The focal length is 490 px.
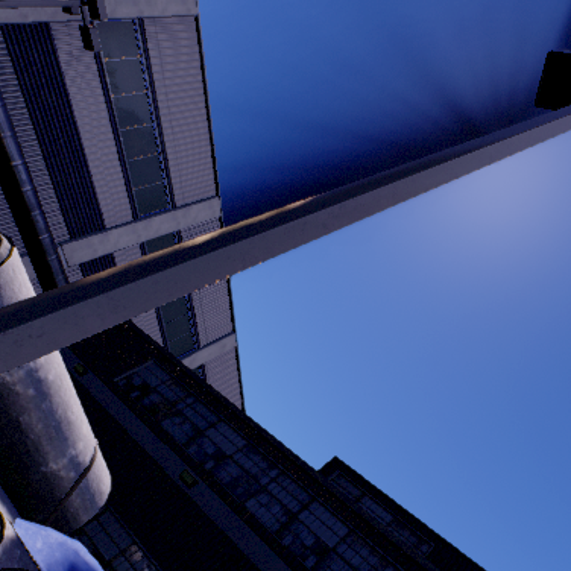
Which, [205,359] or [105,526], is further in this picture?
[205,359]

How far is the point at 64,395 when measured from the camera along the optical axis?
8607mm

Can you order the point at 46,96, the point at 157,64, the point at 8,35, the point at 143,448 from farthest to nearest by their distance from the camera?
the point at 157,64 → the point at 46,96 → the point at 8,35 → the point at 143,448

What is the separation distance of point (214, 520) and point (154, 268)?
10.6 m

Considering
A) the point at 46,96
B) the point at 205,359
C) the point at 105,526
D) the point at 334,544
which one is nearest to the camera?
the point at 334,544

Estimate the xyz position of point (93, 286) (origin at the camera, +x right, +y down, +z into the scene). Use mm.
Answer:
(-820, 24, 2221)

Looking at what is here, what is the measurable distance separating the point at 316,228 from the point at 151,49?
19.9 m

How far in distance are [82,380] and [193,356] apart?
11299mm

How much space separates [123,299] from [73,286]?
208 millimetres

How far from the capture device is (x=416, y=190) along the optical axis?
354 centimetres

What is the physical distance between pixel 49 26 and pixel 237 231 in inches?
731

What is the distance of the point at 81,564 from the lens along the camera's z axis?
581cm

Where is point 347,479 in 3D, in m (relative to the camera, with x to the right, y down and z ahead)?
(2.09, 6.60, 15.55)

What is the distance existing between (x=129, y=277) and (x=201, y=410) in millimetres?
13013

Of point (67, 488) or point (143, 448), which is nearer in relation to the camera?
point (67, 488)

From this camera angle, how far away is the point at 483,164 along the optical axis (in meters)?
4.09

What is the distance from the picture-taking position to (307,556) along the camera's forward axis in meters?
10.4

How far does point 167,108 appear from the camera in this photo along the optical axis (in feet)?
70.5

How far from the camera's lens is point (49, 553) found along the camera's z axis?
548 centimetres

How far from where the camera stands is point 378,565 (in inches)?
396

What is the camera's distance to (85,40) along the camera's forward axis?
17.0 m

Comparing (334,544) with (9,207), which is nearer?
(334,544)

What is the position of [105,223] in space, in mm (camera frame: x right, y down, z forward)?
(-7242, -2298, 21338)
